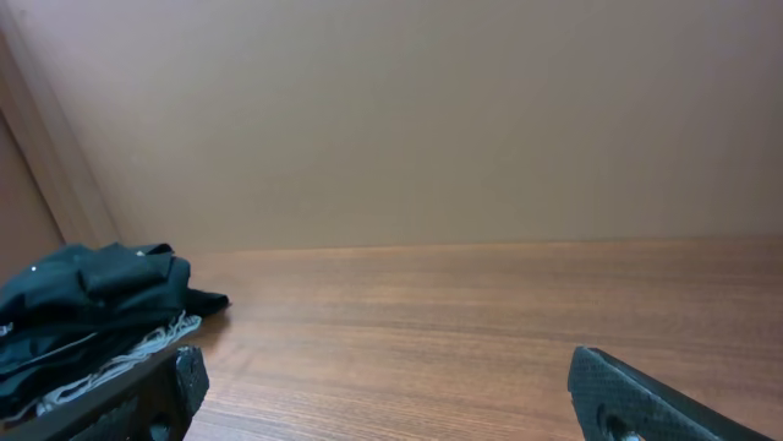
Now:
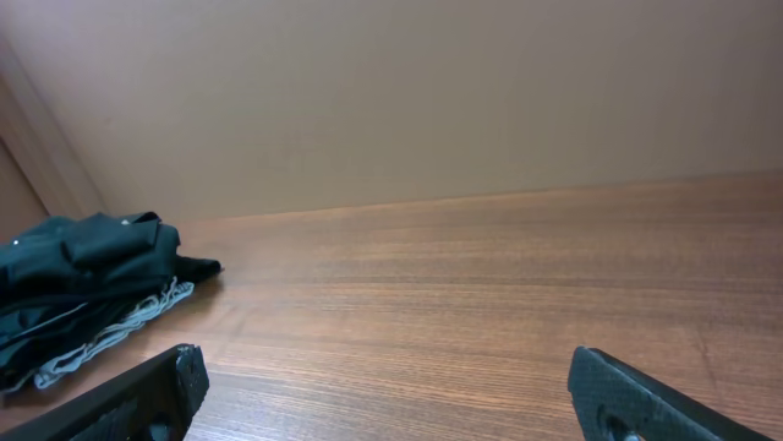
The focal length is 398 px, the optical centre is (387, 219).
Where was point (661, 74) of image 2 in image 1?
[664, 137]
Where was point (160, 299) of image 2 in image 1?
[167, 332]
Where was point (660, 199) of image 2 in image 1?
[664, 256]
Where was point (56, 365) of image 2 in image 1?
[60, 395]
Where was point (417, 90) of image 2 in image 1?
[430, 140]
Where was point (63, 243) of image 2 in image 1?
[79, 272]
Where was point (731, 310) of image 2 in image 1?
[737, 376]
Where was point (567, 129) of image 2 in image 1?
[573, 184]
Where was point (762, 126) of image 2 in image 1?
[763, 191]
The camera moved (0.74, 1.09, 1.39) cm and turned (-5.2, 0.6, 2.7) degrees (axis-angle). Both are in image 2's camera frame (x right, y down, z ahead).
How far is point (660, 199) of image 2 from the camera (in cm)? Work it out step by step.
Same point in image 1: (664, 256)
Lens distortion: small
Corrected for the turn = (664, 256) rotated by (5.2, -0.6, -2.7) degrees = (658, 207)
Shift in y = 207 - 199 = 8 px, too small to triangulate
Estimated depth ~ 47.9 cm
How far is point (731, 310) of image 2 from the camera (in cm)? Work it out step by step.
Same point in image 1: (737, 376)
Lens distortion: small
Corrected for the turn = (737, 376) rotated by (5.2, -0.6, -2.7) degrees = (726, 319)
Shift in y = 319 - 310 = 9 px, too small to triangulate
Estimated depth ~ 31.0 cm
